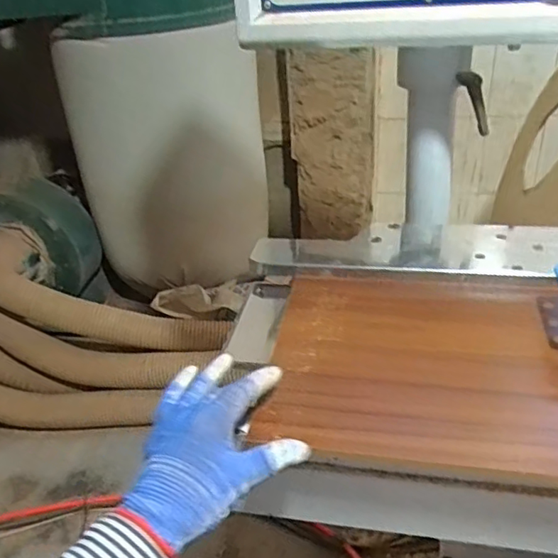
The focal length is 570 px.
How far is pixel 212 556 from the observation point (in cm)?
130.6

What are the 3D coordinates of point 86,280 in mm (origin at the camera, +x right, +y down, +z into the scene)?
(-662, 4, 1950)

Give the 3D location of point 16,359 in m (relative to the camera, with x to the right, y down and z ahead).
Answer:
(-0.776, 0.238, 1.679)

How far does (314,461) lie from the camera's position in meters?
0.46

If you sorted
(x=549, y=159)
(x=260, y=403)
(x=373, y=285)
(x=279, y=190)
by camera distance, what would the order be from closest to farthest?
(x=260, y=403) → (x=373, y=285) → (x=549, y=159) → (x=279, y=190)

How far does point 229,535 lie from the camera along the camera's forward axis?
1355 millimetres

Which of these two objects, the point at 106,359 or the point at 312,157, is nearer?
the point at 106,359

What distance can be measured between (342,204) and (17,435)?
1.31m

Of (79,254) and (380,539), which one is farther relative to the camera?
(79,254)

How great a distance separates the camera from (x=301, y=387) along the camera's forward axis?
1.578 ft

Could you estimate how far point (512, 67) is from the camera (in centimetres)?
209.3

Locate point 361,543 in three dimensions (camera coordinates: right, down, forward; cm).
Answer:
(19.7, 63.1, 135.3)

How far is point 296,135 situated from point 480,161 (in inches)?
29.84

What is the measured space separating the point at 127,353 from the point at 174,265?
12.83 inches

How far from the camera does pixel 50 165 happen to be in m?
2.43

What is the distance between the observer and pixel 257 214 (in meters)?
2.02

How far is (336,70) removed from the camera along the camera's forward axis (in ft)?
6.19

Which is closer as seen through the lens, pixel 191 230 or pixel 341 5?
pixel 341 5

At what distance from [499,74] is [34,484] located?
208.1 cm

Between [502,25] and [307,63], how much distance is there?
4.442 ft

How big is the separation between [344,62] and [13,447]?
1566mm

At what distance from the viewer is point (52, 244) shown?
1.82 meters

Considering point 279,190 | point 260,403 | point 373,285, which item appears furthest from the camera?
point 279,190
